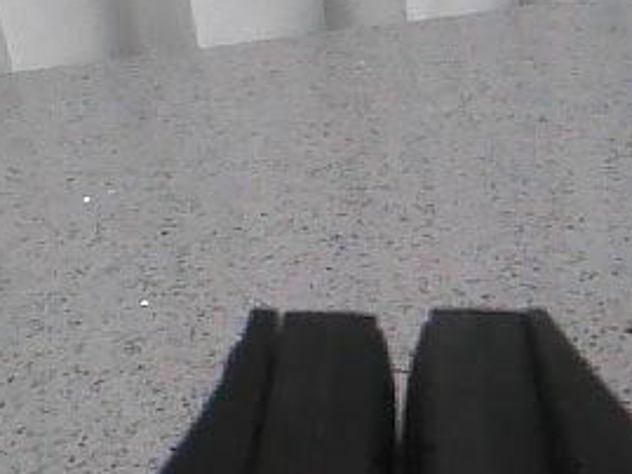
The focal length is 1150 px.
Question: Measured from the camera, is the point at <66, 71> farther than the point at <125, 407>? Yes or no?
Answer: Yes.

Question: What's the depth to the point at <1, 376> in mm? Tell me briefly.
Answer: Approximately 440 mm.

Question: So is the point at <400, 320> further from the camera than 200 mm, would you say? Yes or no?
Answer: Yes.

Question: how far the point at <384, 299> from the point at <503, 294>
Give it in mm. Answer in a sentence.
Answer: That's roughly 46 mm.

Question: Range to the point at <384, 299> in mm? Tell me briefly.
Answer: About 442 mm from the camera.

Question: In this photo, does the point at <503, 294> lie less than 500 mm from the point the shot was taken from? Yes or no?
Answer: Yes.

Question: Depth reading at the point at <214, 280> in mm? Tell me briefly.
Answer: About 474 mm.

